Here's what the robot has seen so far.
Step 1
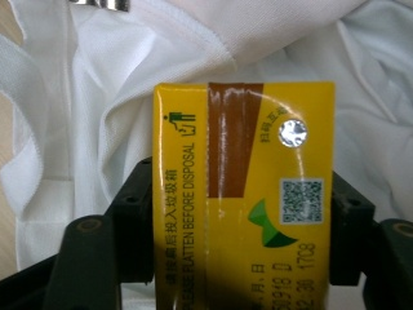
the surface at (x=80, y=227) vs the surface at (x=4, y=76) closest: The surface at (x=80, y=227)
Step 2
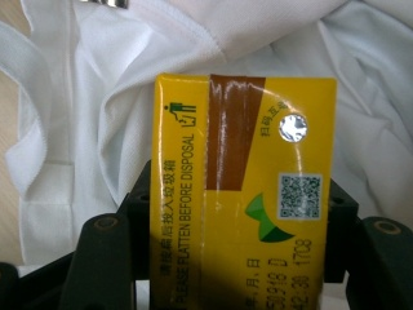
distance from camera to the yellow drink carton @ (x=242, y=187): 69 millimeters
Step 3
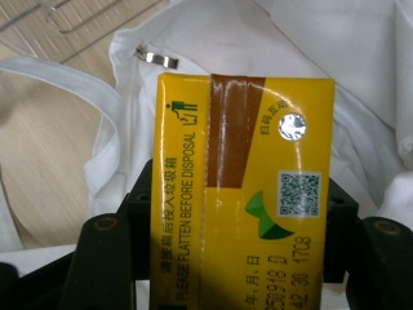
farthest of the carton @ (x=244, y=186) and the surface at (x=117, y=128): The surface at (x=117, y=128)
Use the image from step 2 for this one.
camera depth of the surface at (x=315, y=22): 149 millimeters
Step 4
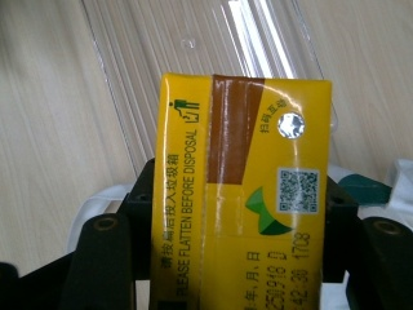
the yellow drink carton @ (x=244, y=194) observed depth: 70 millimeters
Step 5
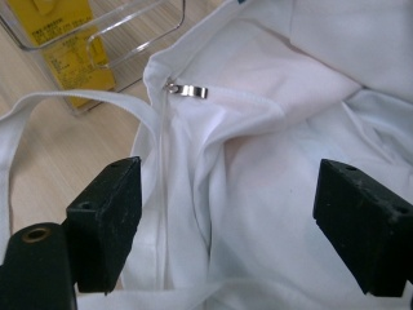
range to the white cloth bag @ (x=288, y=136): 229 millimeters
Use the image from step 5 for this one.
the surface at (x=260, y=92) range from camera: 206 millimeters
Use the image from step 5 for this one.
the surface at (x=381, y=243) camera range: 69 millimeters
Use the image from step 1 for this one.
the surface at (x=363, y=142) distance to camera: 157 millimeters
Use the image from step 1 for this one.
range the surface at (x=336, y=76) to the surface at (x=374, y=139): 40 millimeters
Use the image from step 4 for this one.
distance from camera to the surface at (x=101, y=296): 48 millimeters
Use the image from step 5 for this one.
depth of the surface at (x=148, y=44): 269 millimeters
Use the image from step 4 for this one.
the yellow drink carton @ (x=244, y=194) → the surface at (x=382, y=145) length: 279 millimeters
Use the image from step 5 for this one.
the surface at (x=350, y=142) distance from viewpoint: 226 millimeters
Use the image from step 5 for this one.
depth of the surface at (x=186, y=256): 166 millimeters
